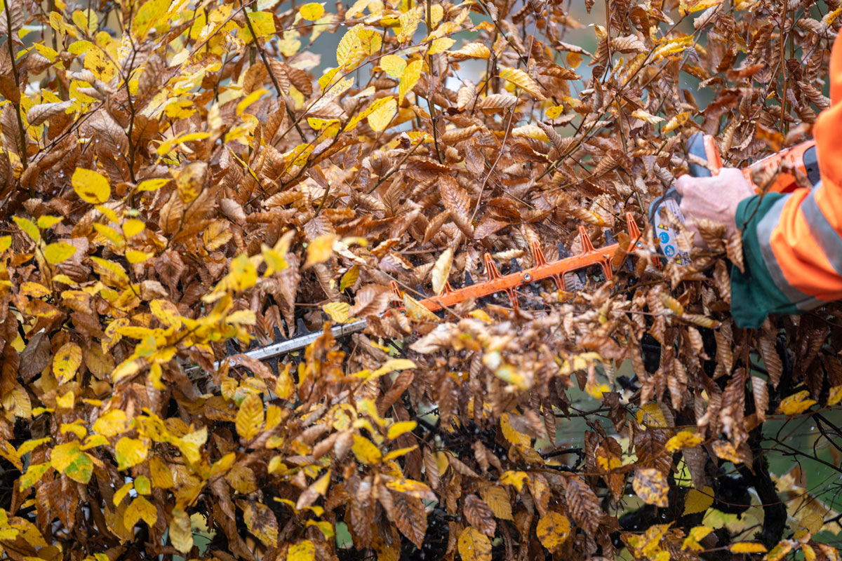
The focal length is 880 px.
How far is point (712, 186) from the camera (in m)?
1.098
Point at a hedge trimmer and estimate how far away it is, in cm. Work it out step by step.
Pixel: (590, 255)
Edges: (232, 351), (813, 154)
Size in the image = sqrt((813 - 232)**2 + (351 - 154)**2) = 613 px
Physical size ~ 83.7 cm
Distance = focal length * physical size / size in the image = 880 * 83.7 / 613 = 120.2 cm
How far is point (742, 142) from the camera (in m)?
1.337
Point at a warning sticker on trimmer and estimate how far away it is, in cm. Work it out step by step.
Pixel: (669, 231)
Edges: (664, 201), (676, 262)
Size in the image = sqrt((676 - 664)**2 + (262 - 201)**2) = 62 px
Physical size ~ 8.4 cm
Distance = focal length * physical size / size in the image = 880 * 8.4 / 62 = 119.2 cm
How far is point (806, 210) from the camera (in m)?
0.991
